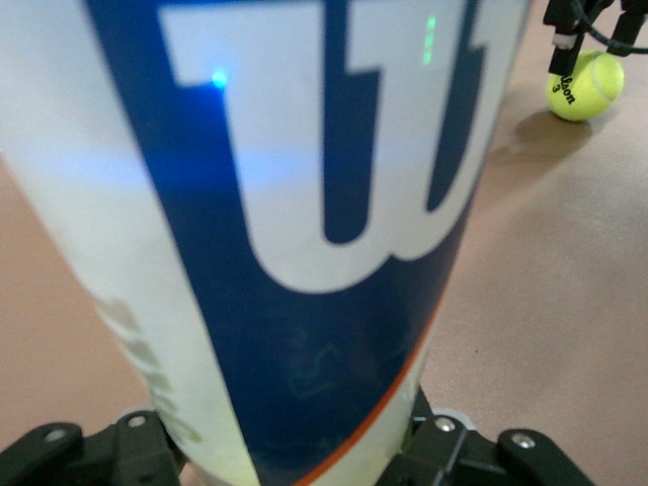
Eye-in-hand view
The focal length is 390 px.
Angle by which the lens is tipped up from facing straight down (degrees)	46
